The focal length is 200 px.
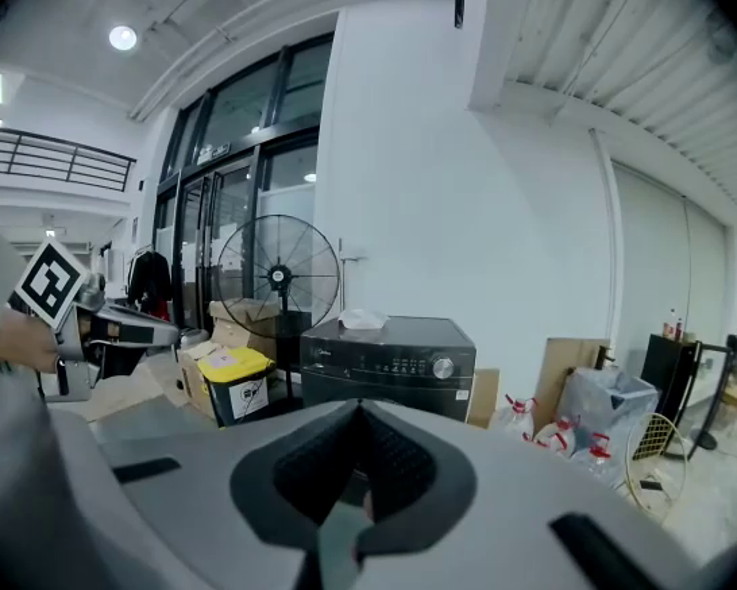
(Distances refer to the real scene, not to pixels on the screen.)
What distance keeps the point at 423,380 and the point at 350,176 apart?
1.441 m

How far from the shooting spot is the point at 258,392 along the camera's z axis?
1082mm

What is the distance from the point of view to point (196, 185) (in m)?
2.220

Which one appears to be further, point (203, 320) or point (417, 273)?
point (203, 320)

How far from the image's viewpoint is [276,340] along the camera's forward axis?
1.808 m

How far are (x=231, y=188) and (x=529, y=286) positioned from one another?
3.196 metres

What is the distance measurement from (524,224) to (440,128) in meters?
0.912

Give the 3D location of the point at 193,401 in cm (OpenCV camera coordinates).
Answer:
(-142.0, 86.7, 121.9)

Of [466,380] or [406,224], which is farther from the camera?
[406,224]

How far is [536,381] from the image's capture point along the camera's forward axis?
1203mm

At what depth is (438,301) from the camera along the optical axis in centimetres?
133.6

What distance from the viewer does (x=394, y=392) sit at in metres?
0.628

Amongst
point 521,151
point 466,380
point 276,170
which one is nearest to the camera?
point 466,380

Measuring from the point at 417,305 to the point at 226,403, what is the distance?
133.9cm

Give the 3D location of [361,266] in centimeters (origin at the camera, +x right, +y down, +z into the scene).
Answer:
(-5.2, -20.1, 143.5)

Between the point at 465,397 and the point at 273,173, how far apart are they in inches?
104.75

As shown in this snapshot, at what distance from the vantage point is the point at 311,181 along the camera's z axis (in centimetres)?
189.6

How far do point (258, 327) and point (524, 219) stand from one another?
2172 millimetres

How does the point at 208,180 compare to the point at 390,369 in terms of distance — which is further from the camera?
the point at 208,180

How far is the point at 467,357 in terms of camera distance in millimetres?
586

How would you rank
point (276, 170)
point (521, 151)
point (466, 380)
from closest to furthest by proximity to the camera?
point (466, 380) < point (521, 151) < point (276, 170)

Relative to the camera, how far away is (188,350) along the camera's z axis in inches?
45.90

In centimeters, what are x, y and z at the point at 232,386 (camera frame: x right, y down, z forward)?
(-74.4, 50.4, 93.0)
